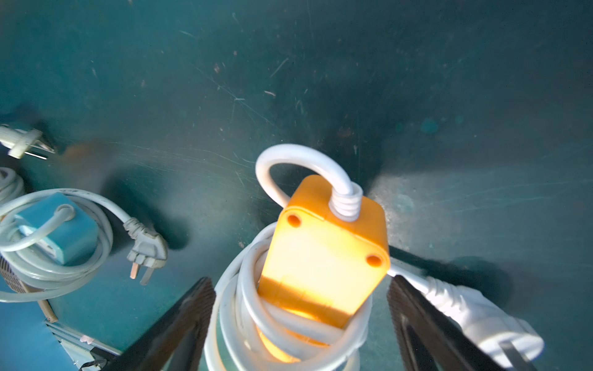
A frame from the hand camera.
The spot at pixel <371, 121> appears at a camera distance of 4.7 inches.
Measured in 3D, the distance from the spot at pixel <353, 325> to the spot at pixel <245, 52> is 6.1 inches.
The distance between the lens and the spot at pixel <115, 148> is 8.1 inches.
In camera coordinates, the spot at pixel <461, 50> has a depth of 3.8 inches.
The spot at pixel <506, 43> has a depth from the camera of 3.6 inches.
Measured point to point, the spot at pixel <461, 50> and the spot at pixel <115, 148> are 11.0 inches apart.
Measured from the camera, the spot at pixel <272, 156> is 3.6 inches away.
